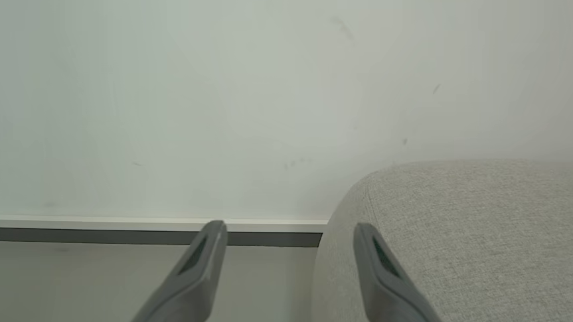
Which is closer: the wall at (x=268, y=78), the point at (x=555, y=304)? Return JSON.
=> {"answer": "point at (x=555, y=304)"}
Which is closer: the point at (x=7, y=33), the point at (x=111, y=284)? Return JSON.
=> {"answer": "point at (x=7, y=33)"}
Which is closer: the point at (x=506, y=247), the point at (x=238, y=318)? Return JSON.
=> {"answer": "point at (x=506, y=247)"}
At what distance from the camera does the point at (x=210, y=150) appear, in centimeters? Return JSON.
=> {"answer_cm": 59.3}
